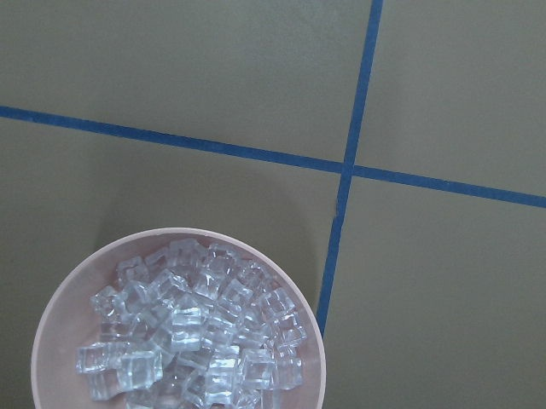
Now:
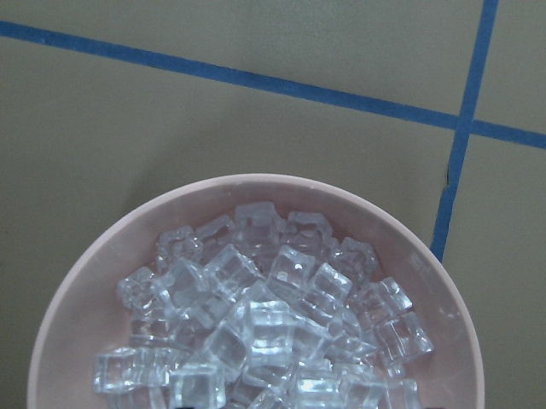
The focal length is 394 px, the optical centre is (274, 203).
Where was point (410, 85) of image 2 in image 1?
[306, 142]
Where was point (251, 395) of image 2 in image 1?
[187, 372]
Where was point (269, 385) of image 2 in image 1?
[197, 364]
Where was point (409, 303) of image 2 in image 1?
[293, 306]
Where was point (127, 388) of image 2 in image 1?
[99, 370]
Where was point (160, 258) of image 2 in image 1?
[120, 279]
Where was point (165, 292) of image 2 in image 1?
[122, 303]
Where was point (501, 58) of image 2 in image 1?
[373, 118]
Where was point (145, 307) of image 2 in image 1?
[109, 314]
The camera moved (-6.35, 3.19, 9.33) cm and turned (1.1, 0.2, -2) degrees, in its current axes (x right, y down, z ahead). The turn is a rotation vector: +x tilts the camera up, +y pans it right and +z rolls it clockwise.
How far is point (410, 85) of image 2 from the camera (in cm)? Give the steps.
In image 1: (306, 142)
Lens distortion: small
Corrected for the turn = (306, 142) rotated by (-1.1, -0.2, 2) degrees = (307, 151)
Disparity in x = 307 − 410 = -103 px
Pixels from centre = 307 − 274 = 33 px
Depth = (focal length × move right − pixels from centre × move ahead) / disparity = (394 × (-6.35) − 33 × 9.33) / (-103) = (-2501.9 − 307.89) / (-103) = -2809.79 / (-103) = 27.3 cm
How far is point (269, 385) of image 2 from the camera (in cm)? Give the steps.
In image 1: (197, 364)
Lens distortion: small
Corrected for the turn = (197, 364) rotated by (-1.1, -0.2, 2) degrees = (189, 370)
Disparity in x = 189 − 269 = -80 px
Pixels from centre = 189 − 274 = -85 px
Depth = (focal length × move right − pixels from centre × move ahead) / disparity = (394 × (-6.35) − (-85) × 9.33) / (-80) = (-2501.9 − (-793.05)) / (-80) = -1708.85 / (-80) = 21.4 cm
